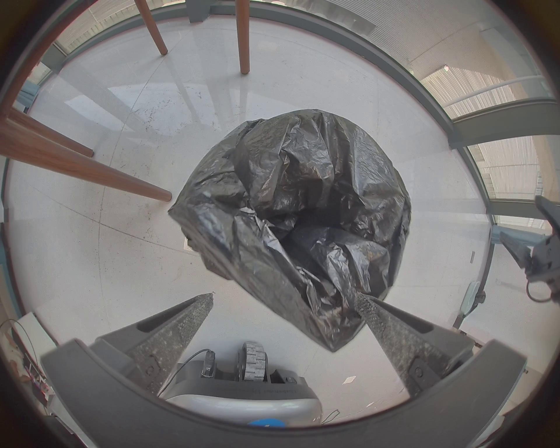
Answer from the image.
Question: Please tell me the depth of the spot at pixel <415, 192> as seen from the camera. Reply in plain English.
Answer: Estimated at 20.8 inches.

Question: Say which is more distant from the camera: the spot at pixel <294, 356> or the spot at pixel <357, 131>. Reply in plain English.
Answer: I'd go with the spot at pixel <294, 356>.

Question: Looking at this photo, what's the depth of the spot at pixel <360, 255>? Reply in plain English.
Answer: Maybe 5.6 inches.

